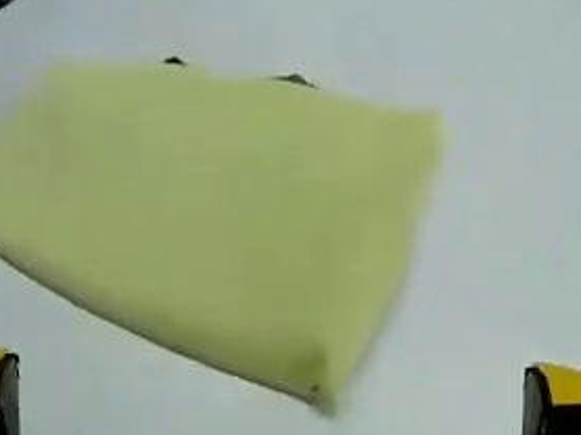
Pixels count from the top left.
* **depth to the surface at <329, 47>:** 37.6 centimeters
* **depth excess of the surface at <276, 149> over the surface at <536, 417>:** 21.2 centimeters
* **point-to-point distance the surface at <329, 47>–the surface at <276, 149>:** 14.3 centimeters
